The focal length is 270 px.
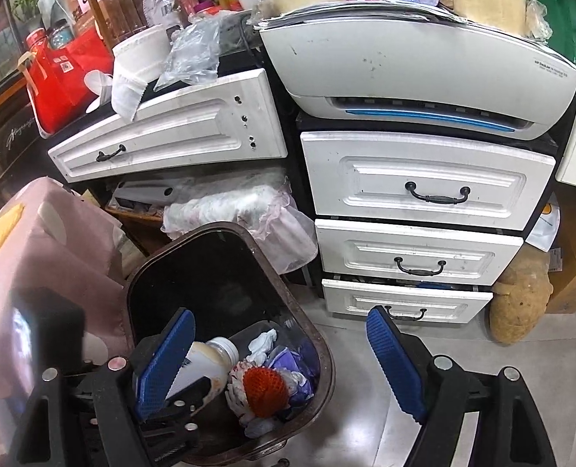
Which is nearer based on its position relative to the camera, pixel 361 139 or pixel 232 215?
pixel 361 139

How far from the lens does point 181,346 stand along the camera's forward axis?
0.093 metres

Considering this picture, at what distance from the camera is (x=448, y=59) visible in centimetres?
19.2

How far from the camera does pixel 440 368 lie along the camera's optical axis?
65mm

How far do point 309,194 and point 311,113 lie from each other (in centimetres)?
17.5

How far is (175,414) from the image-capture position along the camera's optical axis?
0.131m

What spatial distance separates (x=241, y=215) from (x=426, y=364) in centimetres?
43.4

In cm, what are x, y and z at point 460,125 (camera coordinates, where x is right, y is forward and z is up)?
(22.4, 26.9, 14.2)

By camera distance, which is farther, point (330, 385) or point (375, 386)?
point (375, 386)

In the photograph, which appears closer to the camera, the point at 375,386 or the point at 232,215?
the point at 232,215

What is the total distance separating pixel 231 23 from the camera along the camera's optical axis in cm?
26.6

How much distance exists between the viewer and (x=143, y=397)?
0.059 meters

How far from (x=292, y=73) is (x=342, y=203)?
24.0 centimetres

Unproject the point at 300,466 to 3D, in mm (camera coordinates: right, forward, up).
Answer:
(37, 499, -622)

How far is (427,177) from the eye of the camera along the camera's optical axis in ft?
1.163

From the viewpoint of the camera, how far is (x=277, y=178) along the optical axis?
49.0 cm

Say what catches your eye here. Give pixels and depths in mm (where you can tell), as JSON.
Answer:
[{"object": "brown sack", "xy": [517, 300]}, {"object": "printer", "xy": [431, 76], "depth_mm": 219}, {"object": "bin", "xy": [319, 338], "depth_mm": 238}, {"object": "orange-red foam net", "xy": [265, 388]}, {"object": "plastic bag", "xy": [246, 209], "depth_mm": 472}]

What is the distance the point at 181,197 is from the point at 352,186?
42.6cm
